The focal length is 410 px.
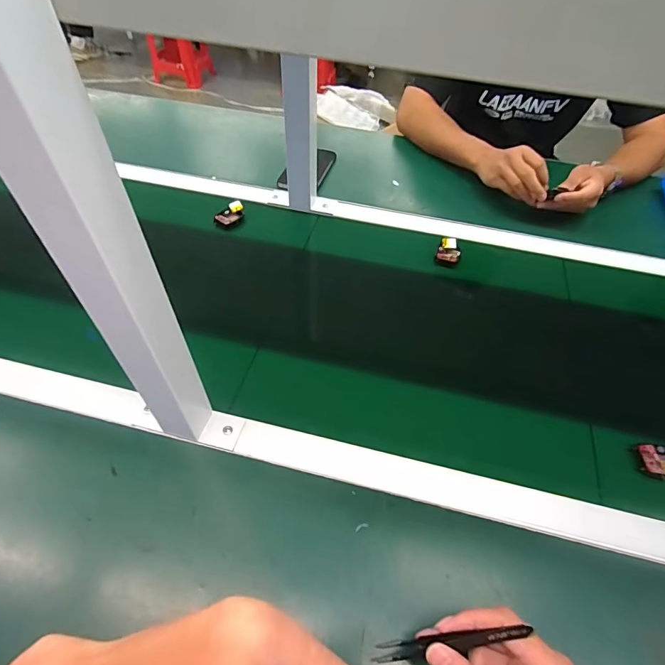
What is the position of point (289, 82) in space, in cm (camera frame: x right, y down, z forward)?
(-5.9, -34.4, 56.7)

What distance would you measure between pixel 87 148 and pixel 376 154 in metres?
0.75

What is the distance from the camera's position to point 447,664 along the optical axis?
29.1cm

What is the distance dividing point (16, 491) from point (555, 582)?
0.52m

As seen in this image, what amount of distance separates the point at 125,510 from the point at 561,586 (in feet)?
1.34

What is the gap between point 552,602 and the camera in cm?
36.0

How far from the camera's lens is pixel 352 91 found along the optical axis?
2.14 meters

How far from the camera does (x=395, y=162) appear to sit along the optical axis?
0.87m

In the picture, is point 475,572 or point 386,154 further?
point 386,154

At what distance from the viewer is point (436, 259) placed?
0.65 meters

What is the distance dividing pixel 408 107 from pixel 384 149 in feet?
0.30

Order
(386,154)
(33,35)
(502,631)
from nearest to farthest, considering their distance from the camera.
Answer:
1. (33,35)
2. (502,631)
3. (386,154)

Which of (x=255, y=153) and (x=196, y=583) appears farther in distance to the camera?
(x=255, y=153)

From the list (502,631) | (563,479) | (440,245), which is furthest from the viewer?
(440,245)

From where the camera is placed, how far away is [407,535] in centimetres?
39.4

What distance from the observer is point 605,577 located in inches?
14.21

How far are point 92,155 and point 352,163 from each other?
2.258 ft

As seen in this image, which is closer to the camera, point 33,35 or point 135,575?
point 33,35

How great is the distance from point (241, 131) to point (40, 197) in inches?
31.79

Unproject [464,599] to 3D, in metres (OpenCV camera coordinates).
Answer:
(0.119, 0.239, 0.367)

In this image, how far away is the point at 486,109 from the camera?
0.95m

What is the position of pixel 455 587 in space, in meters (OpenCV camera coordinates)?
(0.113, 0.231, 0.373)

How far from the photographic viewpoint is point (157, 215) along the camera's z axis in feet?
2.07
